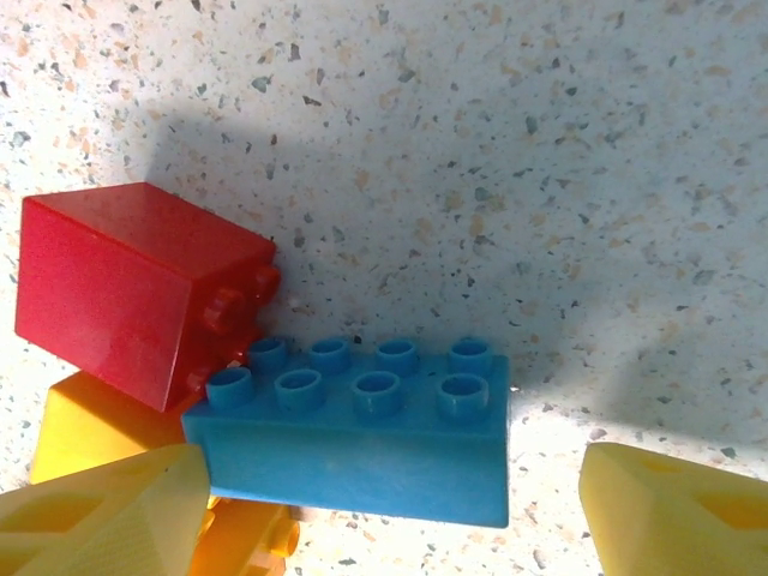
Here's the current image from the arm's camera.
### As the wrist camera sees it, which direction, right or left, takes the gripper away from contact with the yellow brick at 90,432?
right

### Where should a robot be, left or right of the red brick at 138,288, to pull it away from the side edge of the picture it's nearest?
right

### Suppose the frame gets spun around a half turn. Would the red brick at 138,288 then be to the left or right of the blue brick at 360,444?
right

